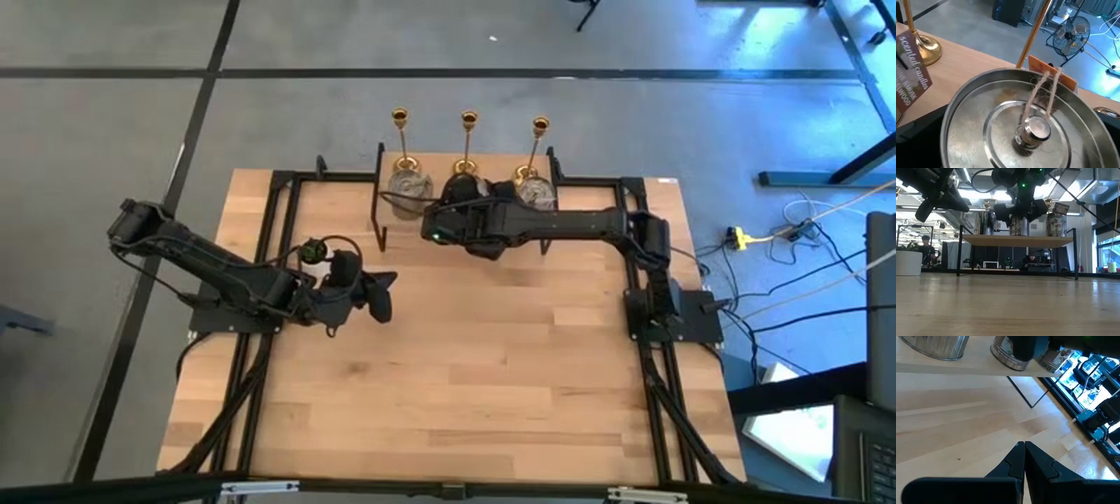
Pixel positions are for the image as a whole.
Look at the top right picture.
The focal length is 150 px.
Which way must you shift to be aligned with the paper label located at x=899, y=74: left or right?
I'm going with left.
